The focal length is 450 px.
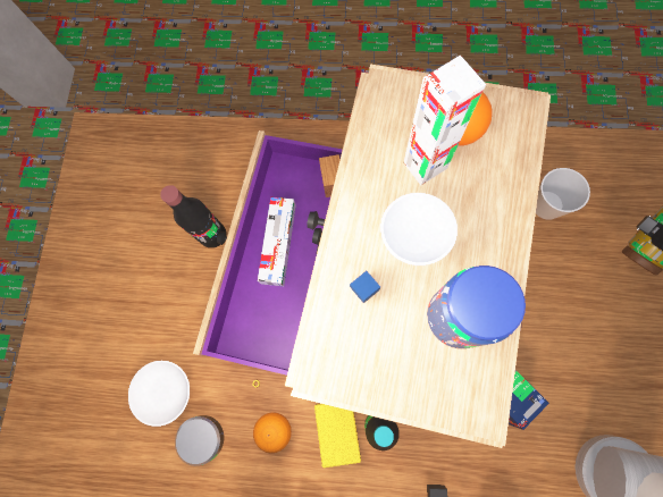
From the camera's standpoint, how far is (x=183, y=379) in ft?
2.863

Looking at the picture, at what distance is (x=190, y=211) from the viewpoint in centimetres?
79.2

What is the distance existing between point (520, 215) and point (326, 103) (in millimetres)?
1264

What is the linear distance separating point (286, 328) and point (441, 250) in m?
0.421

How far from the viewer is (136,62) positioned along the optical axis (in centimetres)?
181.7

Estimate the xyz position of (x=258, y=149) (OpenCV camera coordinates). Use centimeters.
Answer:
(-14.9, -20.2, 92.1)

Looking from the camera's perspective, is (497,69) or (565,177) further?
(497,69)

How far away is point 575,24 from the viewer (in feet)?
5.773

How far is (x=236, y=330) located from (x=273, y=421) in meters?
0.192

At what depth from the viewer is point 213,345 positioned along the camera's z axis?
869 mm

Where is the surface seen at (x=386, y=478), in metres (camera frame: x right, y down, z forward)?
(0.100, 0.420, 0.823)

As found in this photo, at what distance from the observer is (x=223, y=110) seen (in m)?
1.741

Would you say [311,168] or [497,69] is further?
[497,69]

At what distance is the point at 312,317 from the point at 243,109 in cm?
135.2

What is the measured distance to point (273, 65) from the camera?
1.782 meters

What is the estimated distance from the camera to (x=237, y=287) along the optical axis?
92.0 cm

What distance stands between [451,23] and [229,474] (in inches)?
68.70

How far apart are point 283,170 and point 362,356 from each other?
53.8 cm

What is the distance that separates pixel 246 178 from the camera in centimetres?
90.6

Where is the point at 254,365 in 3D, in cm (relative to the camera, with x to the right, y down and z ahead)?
(-14.0, 21.4, 82.2)
